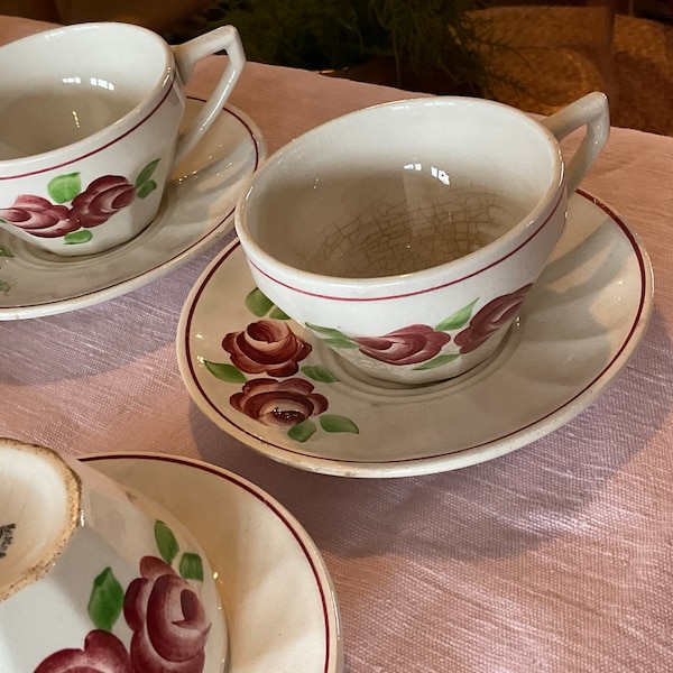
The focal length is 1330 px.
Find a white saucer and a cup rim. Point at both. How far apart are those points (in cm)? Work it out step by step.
White saucer: at (453, 409), depth: about 41.6 cm
Cup rim: at (425, 273), depth: about 38.6 cm
Gap in the image plane: about 4.3 cm
Depth gap = 41.6 - 38.6 = 3.0 cm
Straight-line distance = sqrt(gap in the image plane^2 + depth gap^2) = sqrt(4.3^2 + 3.0^2) = 5.2 cm
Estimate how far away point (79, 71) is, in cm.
58.9
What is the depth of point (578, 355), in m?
0.418
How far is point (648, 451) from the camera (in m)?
0.412
